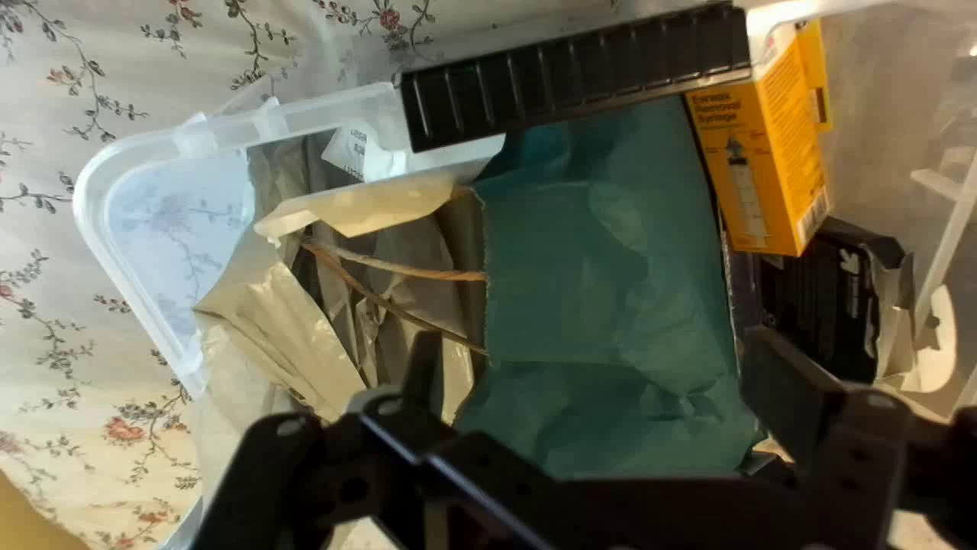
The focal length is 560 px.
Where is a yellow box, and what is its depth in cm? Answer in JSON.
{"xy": [754, 124], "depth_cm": 28.8}
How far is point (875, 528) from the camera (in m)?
0.075
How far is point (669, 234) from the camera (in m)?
0.238
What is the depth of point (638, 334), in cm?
24.7
